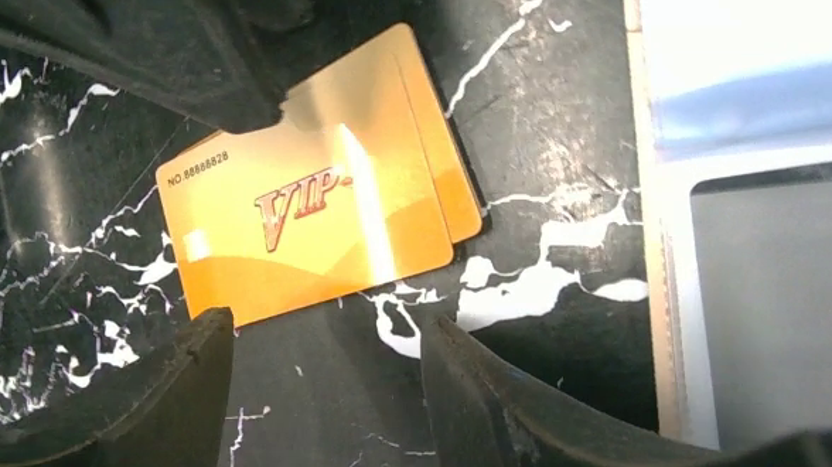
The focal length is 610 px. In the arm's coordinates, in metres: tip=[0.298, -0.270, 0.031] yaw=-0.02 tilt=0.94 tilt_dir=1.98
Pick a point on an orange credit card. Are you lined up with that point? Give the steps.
Orange credit card: pixel (302, 207)
Spot straight below the gripper: (356, 315)
Offset right in the image ≈ -0.014 m
Offset up in the image ≈ 0.029 m
Image right, in the arm's axes = (cos(yaw), sin(yaw)) = (cos(-0.02), sin(-0.02)) = (1.000, -0.020)
Image up, in the arm's axes = (-sin(yaw), cos(yaw)) = (0.020, 1.000)
Move = offset right · image right + offset up · image up = -0.014 · (1.000, -0.020) + 0.029 · (0.020, 1.000) = (-0.013, 0.029) m
Target = tip + move = (0.298, -0.270) + (-0.013, 0.029) = (0.285, -0.241) m
Length of the move = √((-0.013)² + 0.029²) = 0.032 m
Lined up (within 0.02 m)? 0.032 ≥ 0.02, so no
